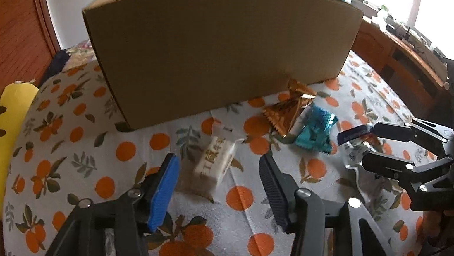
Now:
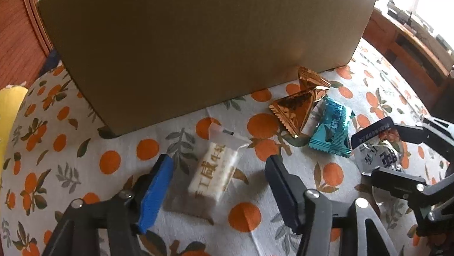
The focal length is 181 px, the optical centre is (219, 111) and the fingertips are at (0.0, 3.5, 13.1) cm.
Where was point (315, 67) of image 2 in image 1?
[305, 79]
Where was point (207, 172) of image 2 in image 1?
[210, 158]
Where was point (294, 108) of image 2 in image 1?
[284, 113]
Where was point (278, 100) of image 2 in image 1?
[270, 106]
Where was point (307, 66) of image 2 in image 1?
[297, 79]
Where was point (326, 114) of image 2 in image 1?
[311, 118]
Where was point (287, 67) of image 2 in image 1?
[280, 79]
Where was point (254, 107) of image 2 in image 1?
[249, 111]
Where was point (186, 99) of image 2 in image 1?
[194, 102]
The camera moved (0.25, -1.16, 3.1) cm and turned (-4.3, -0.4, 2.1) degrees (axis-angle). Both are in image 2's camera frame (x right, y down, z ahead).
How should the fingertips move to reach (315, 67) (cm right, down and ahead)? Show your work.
In image 1: (305, 79)
Lens distortion: too large to triangulate
Depth ≈ 17.5 cm
Right of the camera ≈ 10.6 cm
Down from the camera ≈ -5.0 cm
Offset = (right, down, depth) - fingertips = (10.6, -5.0, 17.5) - (0.0, 3.5, 13.1) = (10.6, -8.5, 4.4) cm
Would the fingertips close on that exact spot? no
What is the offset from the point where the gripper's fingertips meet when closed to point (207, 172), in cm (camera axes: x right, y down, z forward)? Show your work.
In image 1: (210, 158)
Lens distortion: small
Corrected for the turn = (210, 158) rotated by (4.3, 0.4, -2.1) degrees = (213, 144)
Parallax in y = 144 - 172 = -28 px
Pixels from centre = 144 - 111 = 33 px
Depth = (focal length × move down - pixels from centre × move ahead) / parallax = (181 × (-1.16) - 33 × 3.1) / (-28) = (-209.96 - 102.3) / (-28) = -312.26 / (-28) = 11.2 cm
Right of the camera ≈ -0.8 cm
Down from the camera ≈ 3.9 cm
Offset = (right, down, depth) - fingertips = (-0.8, 3.9, 11.2) - (0.0, 3.5, 13.1) = (-0.8, 0.4, -1.9) cm
Would the fingertips close on that exact spot? yes
